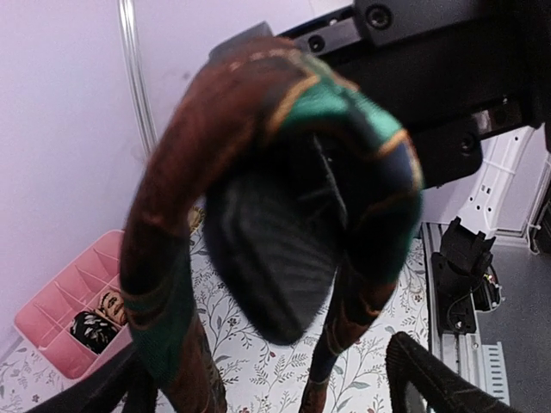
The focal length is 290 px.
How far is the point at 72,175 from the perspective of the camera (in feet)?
1.825

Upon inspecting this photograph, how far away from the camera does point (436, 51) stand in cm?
7.4

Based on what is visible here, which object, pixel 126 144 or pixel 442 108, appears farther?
pixel 126 144

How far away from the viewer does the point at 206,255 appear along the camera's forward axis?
2.008ft

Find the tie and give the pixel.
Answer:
(172, 215)

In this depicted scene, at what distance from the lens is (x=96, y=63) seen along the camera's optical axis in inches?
22.29

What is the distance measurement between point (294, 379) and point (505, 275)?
0.466m

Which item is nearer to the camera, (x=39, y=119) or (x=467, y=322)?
(x=467, y=322)

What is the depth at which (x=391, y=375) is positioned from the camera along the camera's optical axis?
0.087m

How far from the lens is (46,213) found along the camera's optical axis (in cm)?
49.7

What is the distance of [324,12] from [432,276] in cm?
55.2

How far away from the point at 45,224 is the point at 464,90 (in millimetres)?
693

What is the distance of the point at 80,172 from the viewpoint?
1.892 feet

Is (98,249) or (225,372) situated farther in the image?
(98,249)

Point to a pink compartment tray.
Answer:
(52,331)

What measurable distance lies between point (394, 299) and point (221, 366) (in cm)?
30.9

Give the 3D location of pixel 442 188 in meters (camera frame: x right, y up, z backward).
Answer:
(0.387, 0.033, -0.593)

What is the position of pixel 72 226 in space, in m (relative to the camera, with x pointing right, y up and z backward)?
(-0.461, -0.056, -0.567)

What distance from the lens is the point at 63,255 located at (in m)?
0.540
